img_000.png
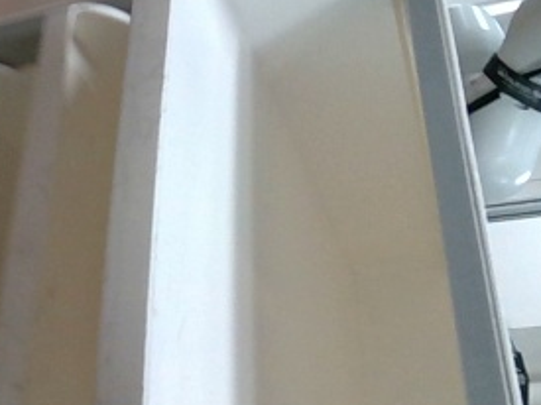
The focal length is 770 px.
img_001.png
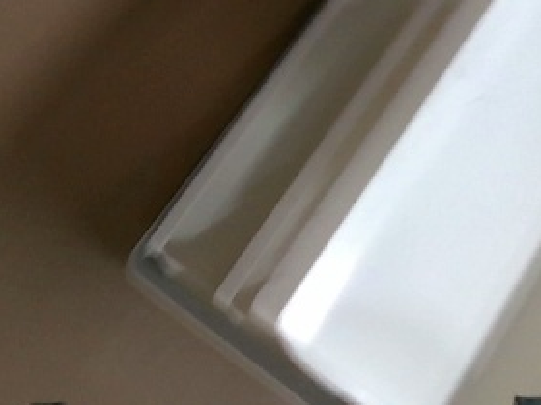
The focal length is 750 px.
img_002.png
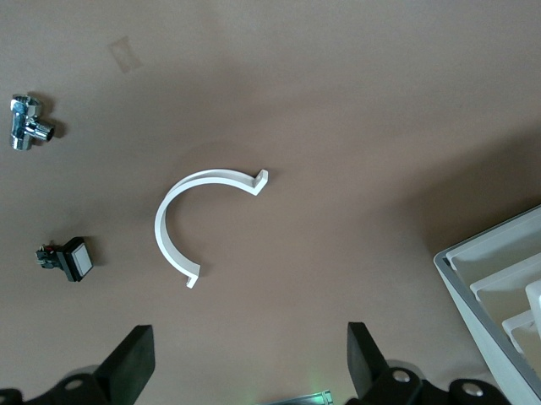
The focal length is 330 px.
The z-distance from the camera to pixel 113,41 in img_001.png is 400 millimeters.
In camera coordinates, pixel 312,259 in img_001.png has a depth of 254 millimeters.
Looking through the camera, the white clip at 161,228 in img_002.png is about 415 millimeters away.
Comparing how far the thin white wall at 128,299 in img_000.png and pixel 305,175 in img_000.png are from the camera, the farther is pixel 305,175 in img_000.png.
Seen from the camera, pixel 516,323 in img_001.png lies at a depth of 372 millimeters.
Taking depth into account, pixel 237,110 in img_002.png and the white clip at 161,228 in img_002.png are 176 millimeters apart.
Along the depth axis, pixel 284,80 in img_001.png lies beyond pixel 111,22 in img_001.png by 76 millimeters.
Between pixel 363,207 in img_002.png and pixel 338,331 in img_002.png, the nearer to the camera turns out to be pixel 363,207 in img_002.png.
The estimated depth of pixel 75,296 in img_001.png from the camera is 452 millimeters.
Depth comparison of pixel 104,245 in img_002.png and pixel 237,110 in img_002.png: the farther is pixel 104,245 in img_002.png.
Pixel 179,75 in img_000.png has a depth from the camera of 249 millimeters.
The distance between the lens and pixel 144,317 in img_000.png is 154 millimeters.
